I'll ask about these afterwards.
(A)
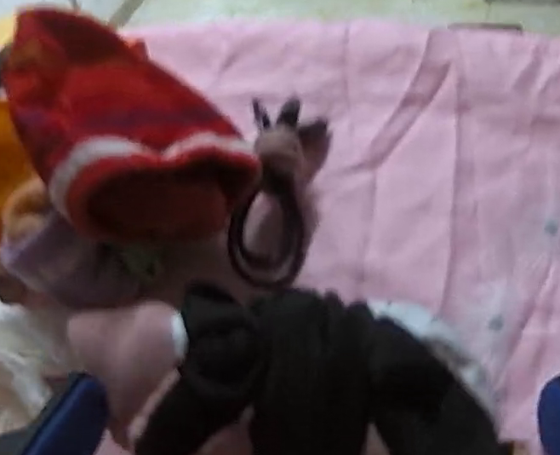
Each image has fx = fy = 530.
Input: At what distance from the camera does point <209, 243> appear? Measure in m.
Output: 0.158 meters
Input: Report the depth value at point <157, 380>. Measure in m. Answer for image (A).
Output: 0.105 meters
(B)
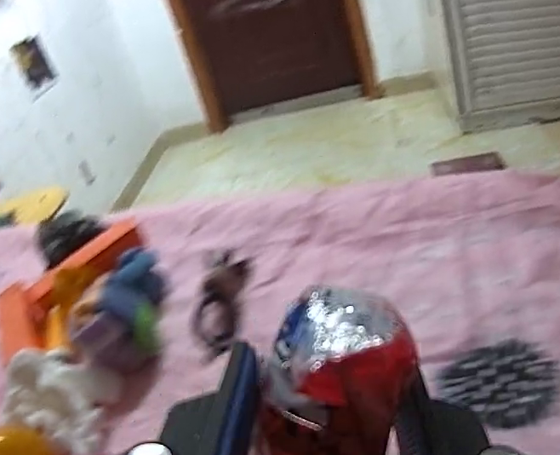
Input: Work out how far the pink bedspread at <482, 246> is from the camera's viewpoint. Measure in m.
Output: 0.272 meters
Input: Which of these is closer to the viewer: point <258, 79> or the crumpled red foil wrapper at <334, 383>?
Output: the crumpled red foil wrapper at <334, 383>
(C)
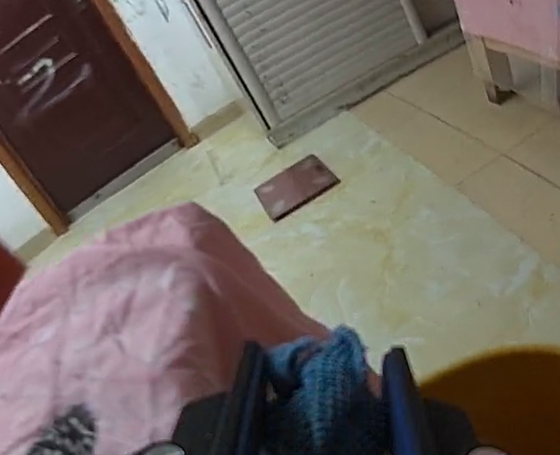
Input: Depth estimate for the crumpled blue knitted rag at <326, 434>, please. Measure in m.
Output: 0.101 meters
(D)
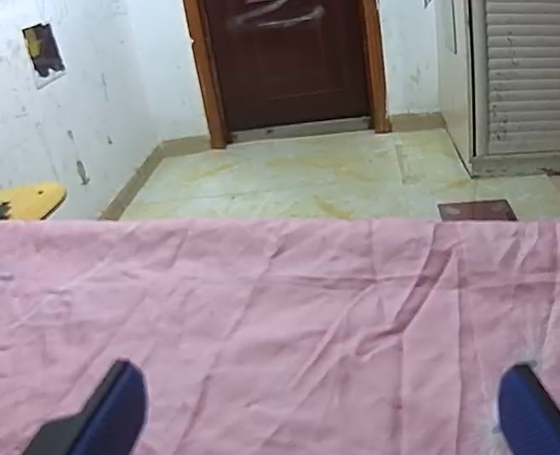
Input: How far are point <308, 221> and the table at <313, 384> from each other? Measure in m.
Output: 0.121 meters
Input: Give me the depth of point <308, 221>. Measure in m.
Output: 0.314 meters
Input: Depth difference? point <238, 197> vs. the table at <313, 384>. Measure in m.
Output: 1.953 meters
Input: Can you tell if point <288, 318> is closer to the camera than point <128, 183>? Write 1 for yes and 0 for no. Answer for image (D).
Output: 1
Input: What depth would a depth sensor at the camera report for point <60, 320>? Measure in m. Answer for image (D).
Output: 0.285 meters
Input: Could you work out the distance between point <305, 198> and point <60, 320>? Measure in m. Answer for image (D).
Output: 1.811 meters
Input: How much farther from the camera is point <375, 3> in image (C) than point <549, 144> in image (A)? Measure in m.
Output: 1.802 meters
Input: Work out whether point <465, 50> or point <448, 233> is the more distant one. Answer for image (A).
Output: point <465, 50>
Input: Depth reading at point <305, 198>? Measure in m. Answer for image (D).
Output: 2.074 meters
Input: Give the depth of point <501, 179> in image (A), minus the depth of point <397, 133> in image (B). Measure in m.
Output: -2.038 meters
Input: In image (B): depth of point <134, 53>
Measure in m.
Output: 2.574 meters
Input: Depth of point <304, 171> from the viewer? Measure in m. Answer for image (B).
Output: 2.132 meters
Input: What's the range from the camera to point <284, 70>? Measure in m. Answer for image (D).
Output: 2.542 meters
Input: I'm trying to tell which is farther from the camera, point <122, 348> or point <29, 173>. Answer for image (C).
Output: point <29, 173>
